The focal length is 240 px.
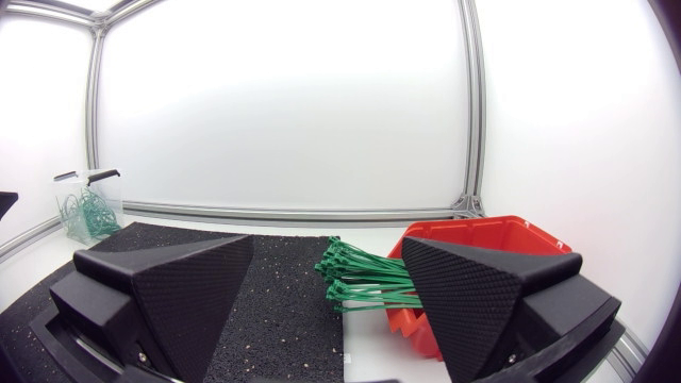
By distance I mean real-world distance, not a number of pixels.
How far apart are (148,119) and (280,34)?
0.502 metres

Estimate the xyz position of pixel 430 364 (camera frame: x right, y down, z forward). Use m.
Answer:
(0.114, 0.211, 0.198)

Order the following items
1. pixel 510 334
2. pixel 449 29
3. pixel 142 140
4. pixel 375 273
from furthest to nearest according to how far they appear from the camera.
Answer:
pixel 142 140 > pixel 449 29 > pixel 375 273 > pixel 510 334

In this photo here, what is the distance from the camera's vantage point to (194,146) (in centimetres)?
62.5

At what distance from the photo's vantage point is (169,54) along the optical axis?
562 millimetres

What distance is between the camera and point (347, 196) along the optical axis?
642mm

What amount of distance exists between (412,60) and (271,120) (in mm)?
406

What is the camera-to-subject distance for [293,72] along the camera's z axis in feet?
1.895

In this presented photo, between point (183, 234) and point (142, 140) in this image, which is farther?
point (142, 140)

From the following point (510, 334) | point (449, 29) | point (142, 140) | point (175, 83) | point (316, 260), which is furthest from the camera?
point (142, 140)

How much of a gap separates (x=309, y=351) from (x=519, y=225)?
341 millimetres

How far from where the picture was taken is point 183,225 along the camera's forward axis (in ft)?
1.934

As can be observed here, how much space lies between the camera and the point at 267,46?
56.2 centimetres

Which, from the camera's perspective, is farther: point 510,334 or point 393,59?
point 393,59

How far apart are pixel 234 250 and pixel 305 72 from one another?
0.578 m

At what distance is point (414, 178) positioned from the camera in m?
0.627

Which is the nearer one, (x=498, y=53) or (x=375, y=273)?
(x=375, y=273)

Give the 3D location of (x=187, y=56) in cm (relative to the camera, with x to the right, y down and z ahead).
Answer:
(-42.8, -36.8, 56.6)

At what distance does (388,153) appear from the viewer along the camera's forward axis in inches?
24.24

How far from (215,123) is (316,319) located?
0.563 m

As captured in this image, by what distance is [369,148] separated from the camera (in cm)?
61.4

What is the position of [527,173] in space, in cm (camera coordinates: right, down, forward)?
(41.3, -1.2, 38.4)

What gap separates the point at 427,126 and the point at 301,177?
36.1cm
